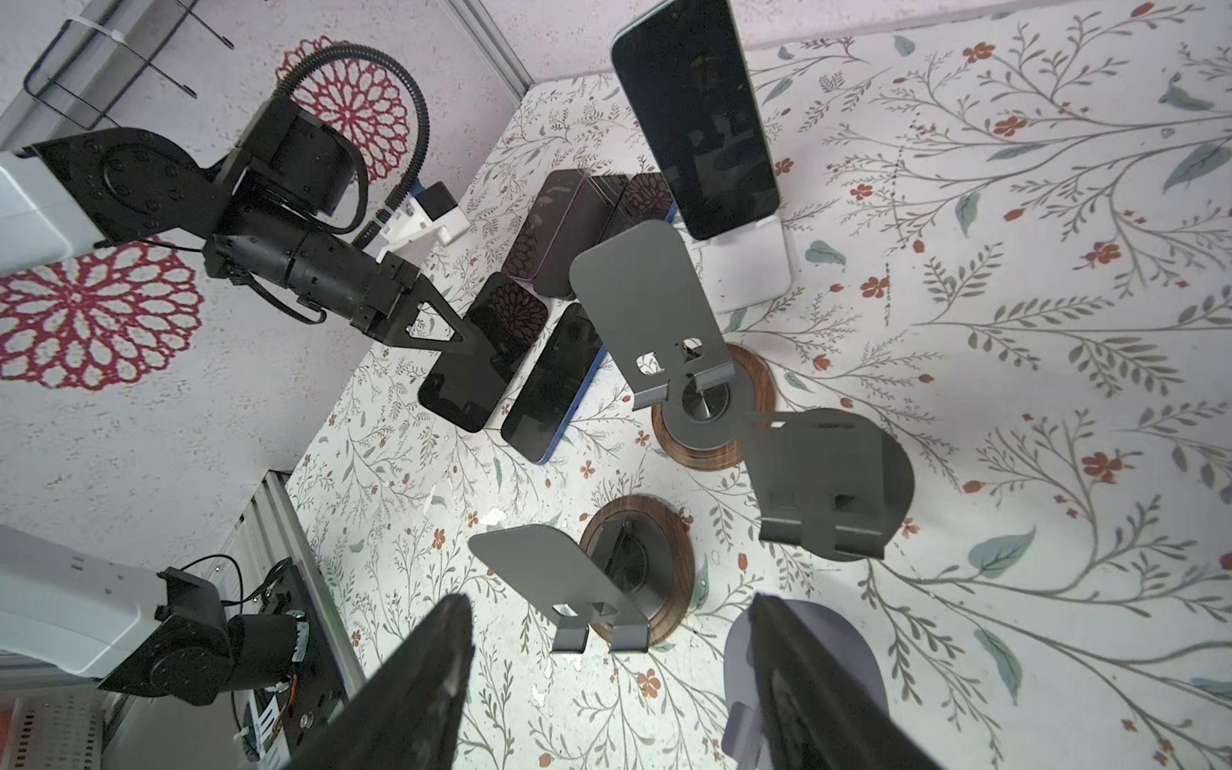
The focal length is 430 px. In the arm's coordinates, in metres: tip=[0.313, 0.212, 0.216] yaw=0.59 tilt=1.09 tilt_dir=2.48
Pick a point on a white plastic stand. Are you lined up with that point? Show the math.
White plastic stand: at (752, 267)
Going straight down, the gripper lands at: (793, 631)
Error right in the image ≈ 0.023 m (measured parallel to the ground, though from here the point appears left of the landing spot)
Error up in the image ≈ 0.235 m
Image right, in the arm's axes = (cos(yaw), sin(yaw)) = (cos(0.59), sin(0.59)) = (0.831, 0.556)
Image up, in the arm's axes = (-sin(yaw), cos(yaw)) = (-0.556, 0.831)
Move = error right * image right + error up * image up = 0.023 * (0.831, 0.556) + 0.235 * (-0.556, 0.831) = (-0.112, 0.208) m
Target = tip + move = (0.313, 0.212) + (-0.112, 0.208) = (0.201, 0.420) m
Length of the move = sqrt((-0.112)^2 + 0.208^2) = 0.236 m
Lined up (within 0.02 m)? 0.236 >= 0.02, so no
